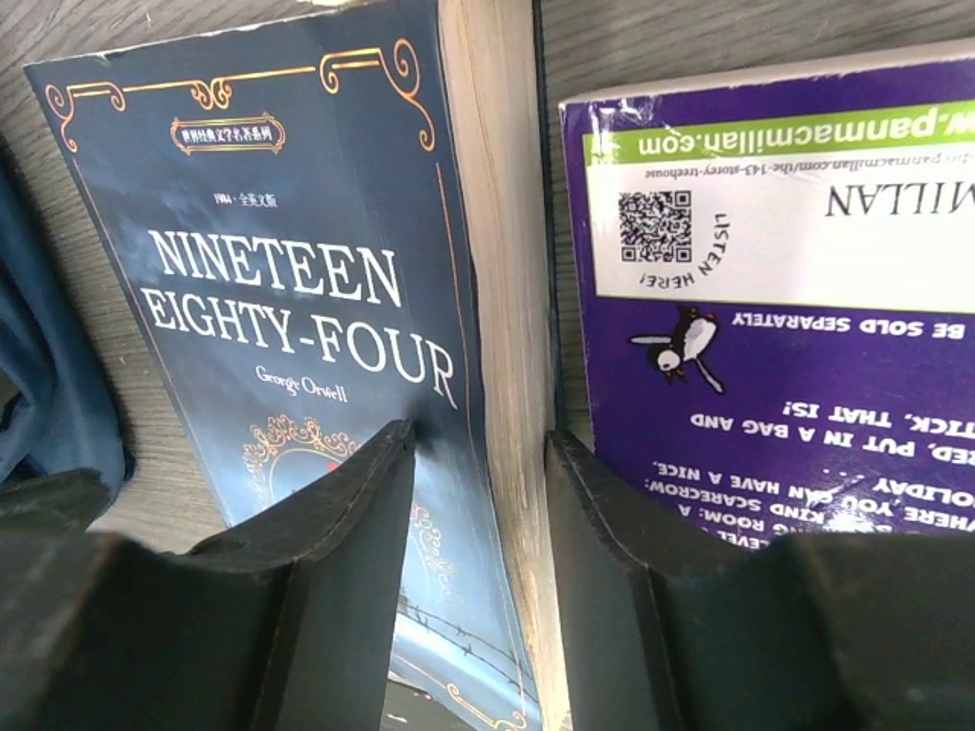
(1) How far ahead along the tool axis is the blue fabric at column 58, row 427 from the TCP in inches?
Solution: about 2.2 inches
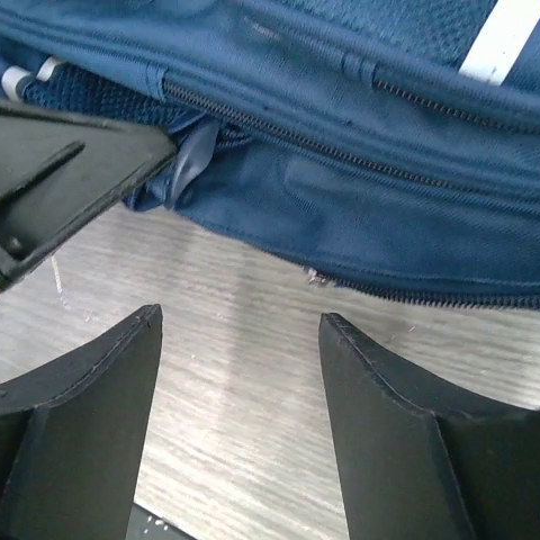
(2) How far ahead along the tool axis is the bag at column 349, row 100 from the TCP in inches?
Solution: about 1.2 inches
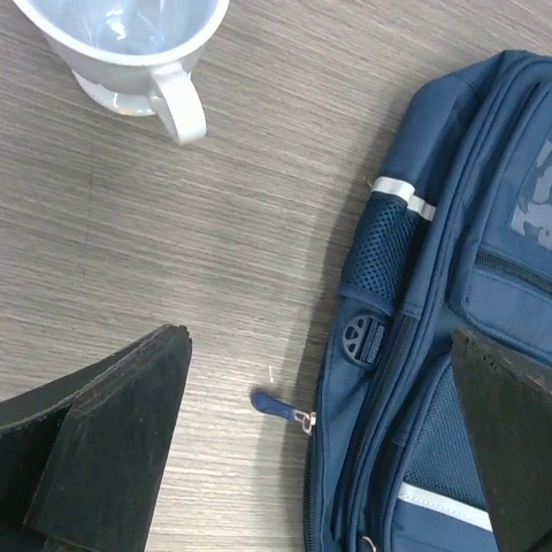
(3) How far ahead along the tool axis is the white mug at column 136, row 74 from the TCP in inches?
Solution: about 3.8 inches
